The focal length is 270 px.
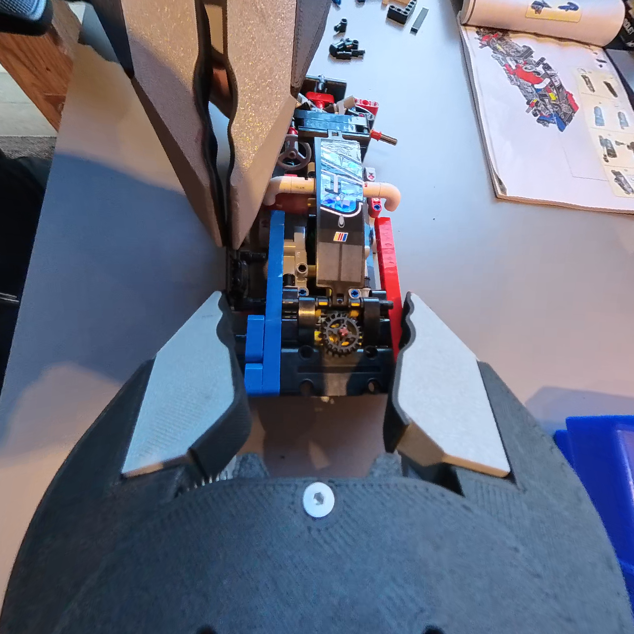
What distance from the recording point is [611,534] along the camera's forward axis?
127mm

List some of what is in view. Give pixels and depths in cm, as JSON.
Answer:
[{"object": "black gear", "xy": [341, 334], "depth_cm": 12.2}, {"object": "lego car chassis", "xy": [326, 274], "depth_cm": 12.7}, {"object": "dark panel", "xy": [339, 219], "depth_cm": 13.0}, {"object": "small grey steering wheel", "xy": [294, 156], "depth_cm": 14.9}, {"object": "long blue beam", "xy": [275, 295], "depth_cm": 13.4}, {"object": "open instruction booklet", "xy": [548, 113], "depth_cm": 28.1}]

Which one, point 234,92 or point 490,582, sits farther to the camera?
point 234,92

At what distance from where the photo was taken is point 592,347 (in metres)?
0.20

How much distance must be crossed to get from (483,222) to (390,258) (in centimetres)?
13.9

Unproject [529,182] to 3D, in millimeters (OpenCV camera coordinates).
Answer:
(198, -126, 248)

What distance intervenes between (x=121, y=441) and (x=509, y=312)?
243mm

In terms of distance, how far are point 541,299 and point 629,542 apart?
0.501ft

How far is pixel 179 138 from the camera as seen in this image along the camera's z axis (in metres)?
0.10

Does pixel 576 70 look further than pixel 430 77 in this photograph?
Yes

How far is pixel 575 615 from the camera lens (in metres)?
0.04

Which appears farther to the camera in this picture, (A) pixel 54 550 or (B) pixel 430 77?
(B) pixel 430 77

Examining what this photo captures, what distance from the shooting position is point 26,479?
13.7 cm

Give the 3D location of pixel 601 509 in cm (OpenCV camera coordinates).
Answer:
(14.2, 9.6, 13.3)

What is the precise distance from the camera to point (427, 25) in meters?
0.31

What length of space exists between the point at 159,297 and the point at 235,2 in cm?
14.8

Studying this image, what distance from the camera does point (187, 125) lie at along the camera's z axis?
101mm

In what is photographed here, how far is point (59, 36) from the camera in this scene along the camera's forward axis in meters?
0.71
